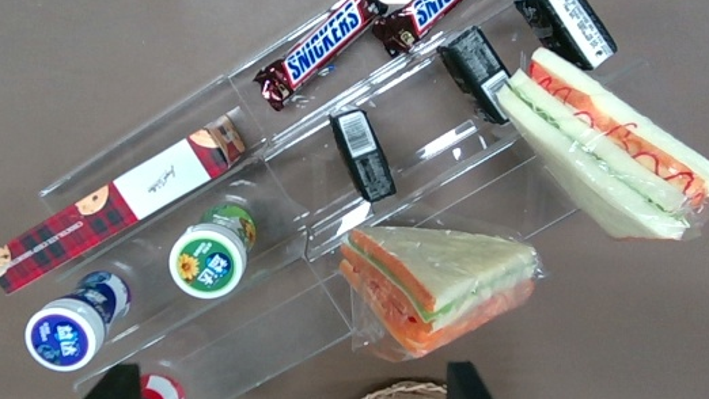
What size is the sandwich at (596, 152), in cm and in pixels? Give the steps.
Physical size ≈ 14.9 cm
Opposite edges: (503, 87), (696, 223)
Size in pixels = √((696 - 503)² + (223 - 87)²) = 236 px
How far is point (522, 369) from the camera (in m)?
0.586
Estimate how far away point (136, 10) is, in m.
0.514
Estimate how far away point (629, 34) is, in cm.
51.0
